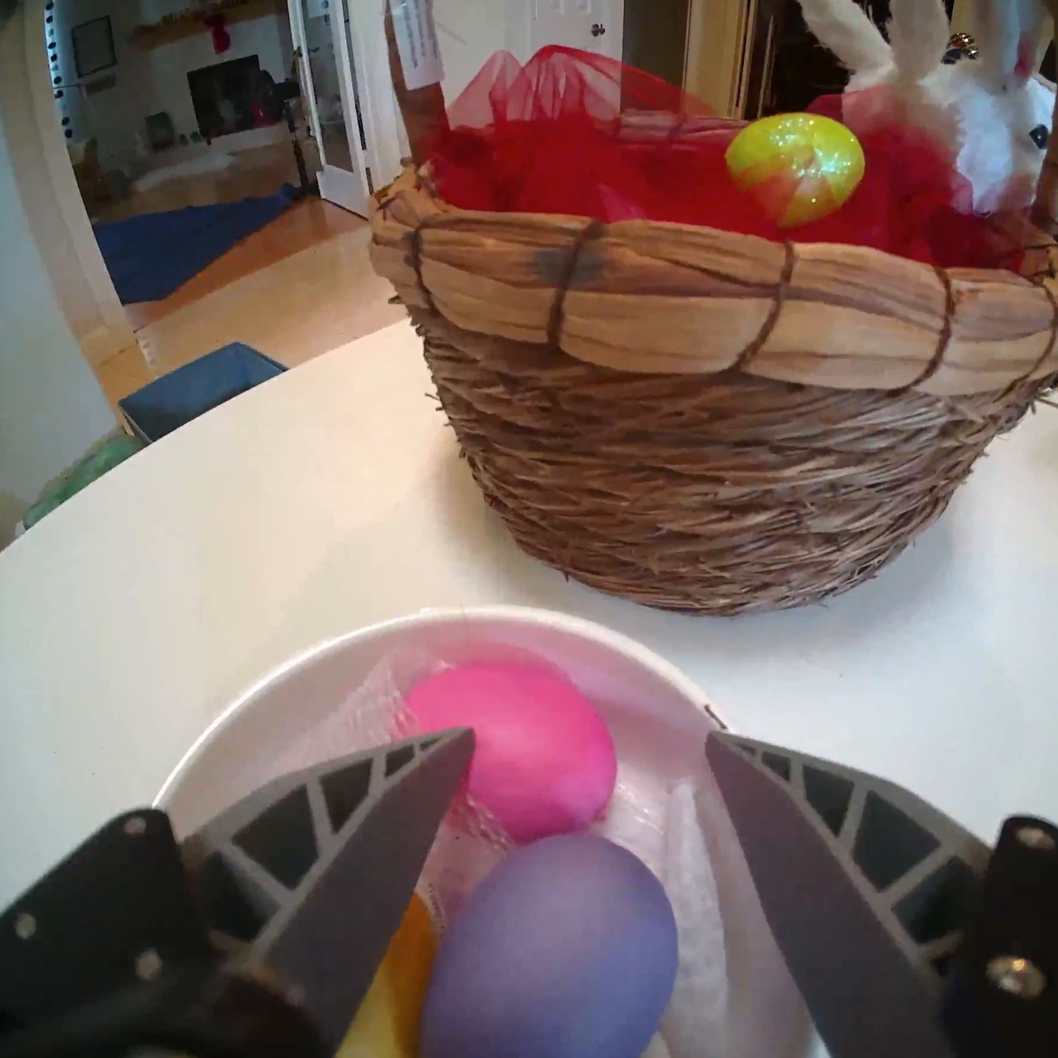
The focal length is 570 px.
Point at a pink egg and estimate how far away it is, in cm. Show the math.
Location: (544, 750)
Opposite edges: (459, 666), (593, 820)
Size in the image = √((593 - 459)² + (820 - 666)²) = 204 px
Physical size ≈ 4.7 cm
Depth = focal length × physical size / size in the image = 570 × 4.7 / 204 = 13.1 cm
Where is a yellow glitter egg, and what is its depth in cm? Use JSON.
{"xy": [800, 164], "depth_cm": 15.1}
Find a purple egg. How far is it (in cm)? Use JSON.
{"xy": [554, 969], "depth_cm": 8.5}
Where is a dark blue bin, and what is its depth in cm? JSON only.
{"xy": [215, 378], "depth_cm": 127.8}
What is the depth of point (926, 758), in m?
0.173
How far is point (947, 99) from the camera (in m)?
0.155
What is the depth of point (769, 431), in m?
0.130
